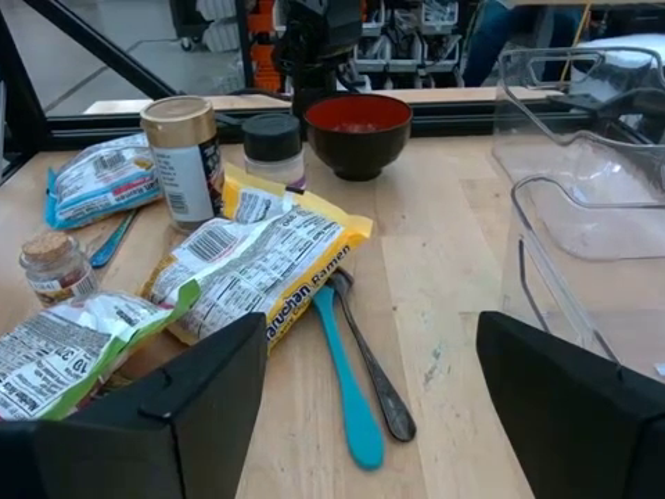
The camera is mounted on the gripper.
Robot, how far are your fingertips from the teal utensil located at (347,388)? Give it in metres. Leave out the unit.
0.174
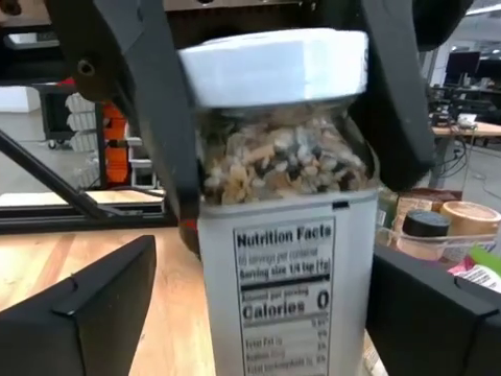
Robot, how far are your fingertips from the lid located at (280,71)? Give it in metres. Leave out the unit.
0.062
